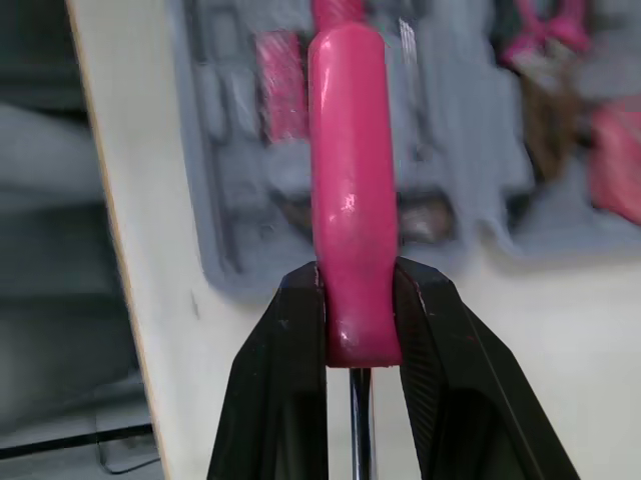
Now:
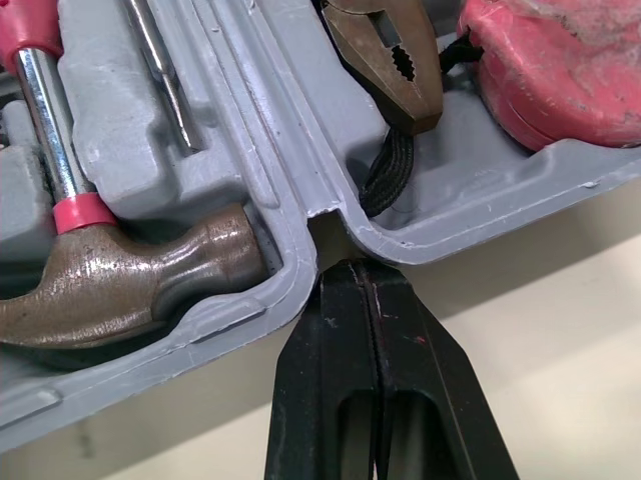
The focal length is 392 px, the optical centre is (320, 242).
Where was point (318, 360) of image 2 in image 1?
on the gripper
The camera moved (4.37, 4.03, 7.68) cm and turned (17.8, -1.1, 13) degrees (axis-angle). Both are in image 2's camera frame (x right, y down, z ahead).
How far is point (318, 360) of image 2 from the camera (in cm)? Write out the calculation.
In image 1: it moves with the camera, so can't triangulate
Estimated depth ≈ 6.2 cm
